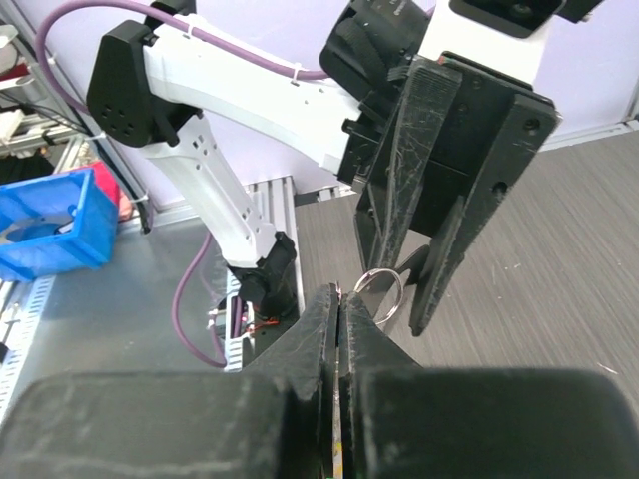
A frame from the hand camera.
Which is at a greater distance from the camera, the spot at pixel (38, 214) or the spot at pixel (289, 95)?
The spot at pixel (38, 214)
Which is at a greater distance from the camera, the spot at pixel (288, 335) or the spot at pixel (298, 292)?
The spot at pixel (298, 292)
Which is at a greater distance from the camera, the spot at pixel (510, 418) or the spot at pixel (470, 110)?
The spot at pixel (470, 110)
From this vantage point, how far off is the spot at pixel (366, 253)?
Approximately 243 mm
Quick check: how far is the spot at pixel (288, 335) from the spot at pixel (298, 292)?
Approximately 603 mm
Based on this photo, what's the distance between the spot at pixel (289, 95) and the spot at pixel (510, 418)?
Approximately 338 mm
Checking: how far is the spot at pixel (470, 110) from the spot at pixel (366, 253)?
Approximately 93 mm
